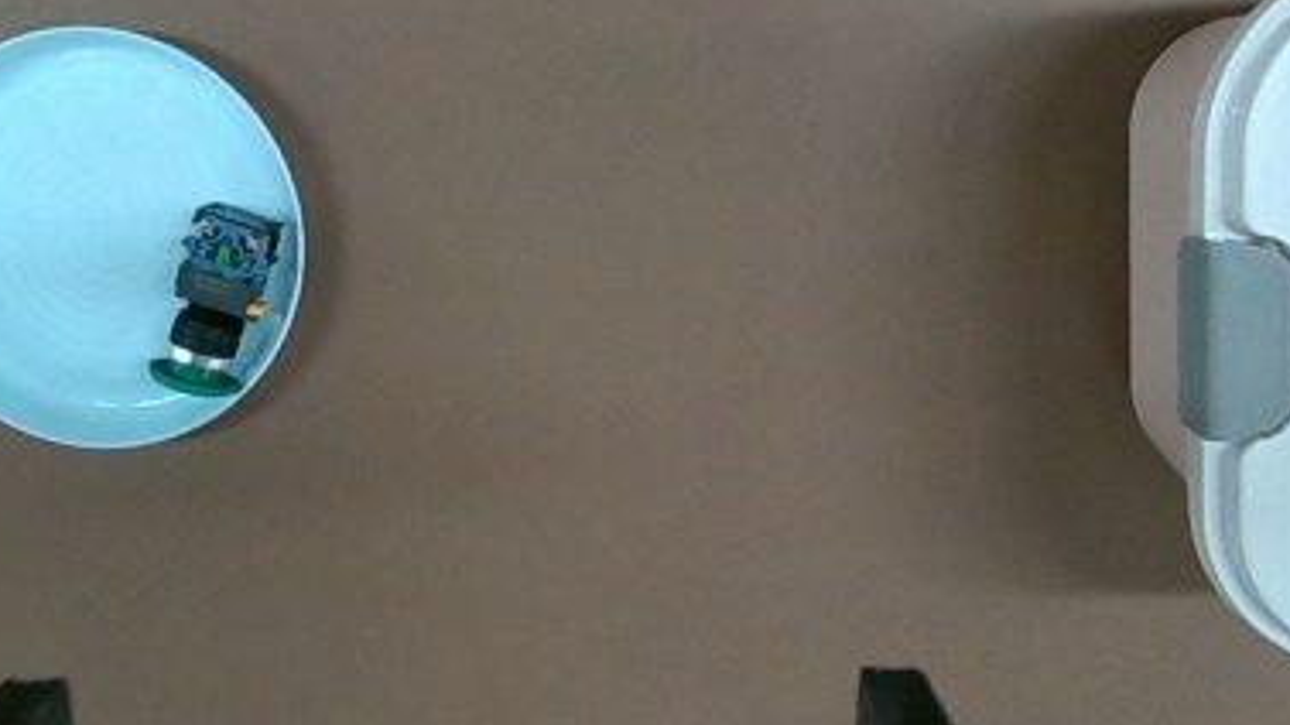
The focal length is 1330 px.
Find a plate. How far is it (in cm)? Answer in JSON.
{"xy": [63, 155], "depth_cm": 58.2}
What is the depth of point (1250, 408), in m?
0.415
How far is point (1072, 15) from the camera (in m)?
0.553
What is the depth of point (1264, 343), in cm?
41.3
